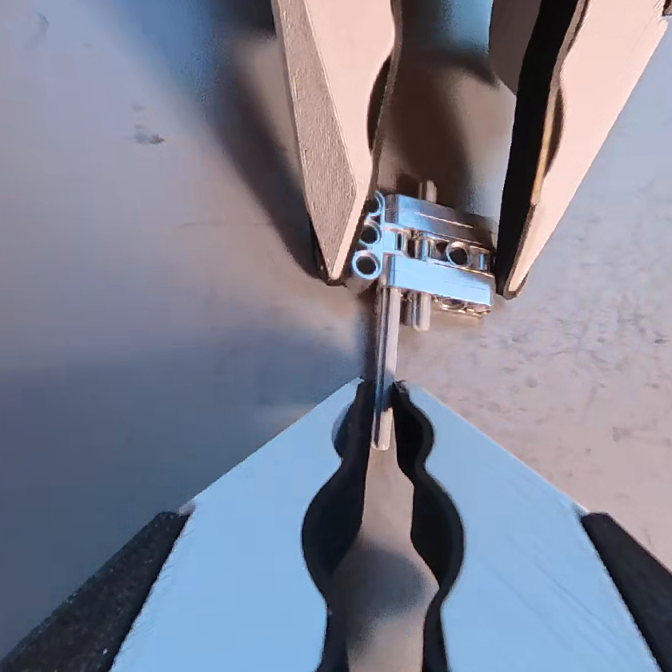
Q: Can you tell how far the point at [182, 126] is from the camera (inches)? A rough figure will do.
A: 7 in, roughly.
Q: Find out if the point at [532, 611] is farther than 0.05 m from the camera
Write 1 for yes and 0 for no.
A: 1
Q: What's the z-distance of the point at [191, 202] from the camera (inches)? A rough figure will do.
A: Depth: 6 in.
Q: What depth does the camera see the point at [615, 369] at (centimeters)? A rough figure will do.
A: Its depth is about 17 cm.
